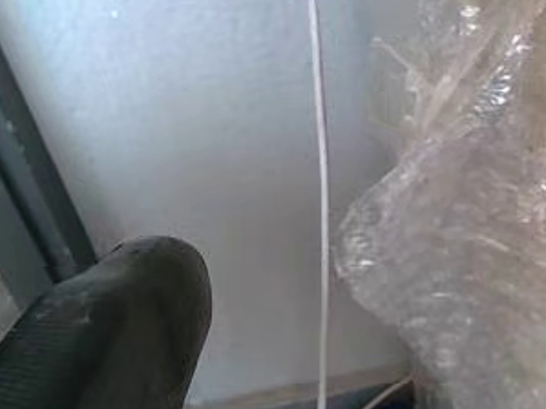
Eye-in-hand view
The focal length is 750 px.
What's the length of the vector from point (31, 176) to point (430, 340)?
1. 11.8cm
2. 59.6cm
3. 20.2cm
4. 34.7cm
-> 2. 59.6cm
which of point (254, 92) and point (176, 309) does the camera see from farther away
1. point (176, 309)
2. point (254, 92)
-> 2. point (254, 92)
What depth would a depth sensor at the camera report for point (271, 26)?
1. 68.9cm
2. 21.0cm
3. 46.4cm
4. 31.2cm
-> 1. 68.9cm
